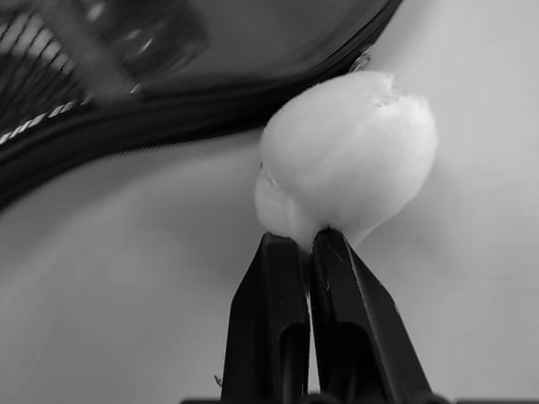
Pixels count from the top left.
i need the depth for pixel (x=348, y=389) About 63 mm.
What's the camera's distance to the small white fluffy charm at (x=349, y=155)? About 71 mm.
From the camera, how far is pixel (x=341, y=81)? About 77 mm.
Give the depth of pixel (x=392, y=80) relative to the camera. About 76 mm.
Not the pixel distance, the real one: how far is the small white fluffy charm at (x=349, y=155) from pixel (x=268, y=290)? About 32 mm.
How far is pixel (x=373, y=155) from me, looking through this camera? About 71 mm.
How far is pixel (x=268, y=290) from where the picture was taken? About 65 mm.
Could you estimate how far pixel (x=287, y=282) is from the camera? About 67 mm.
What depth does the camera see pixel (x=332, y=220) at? About 78 mm.
